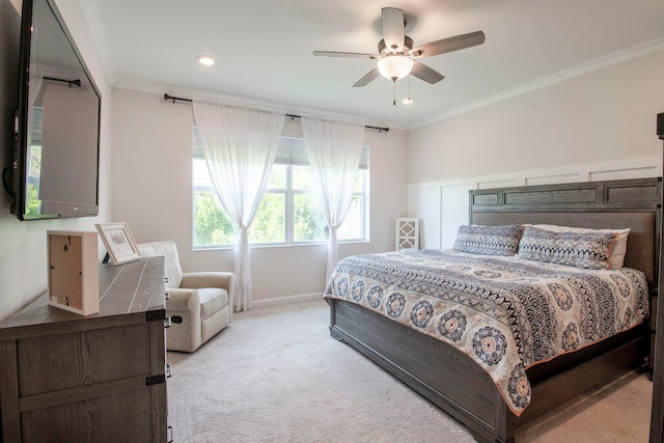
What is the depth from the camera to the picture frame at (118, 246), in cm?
210.5
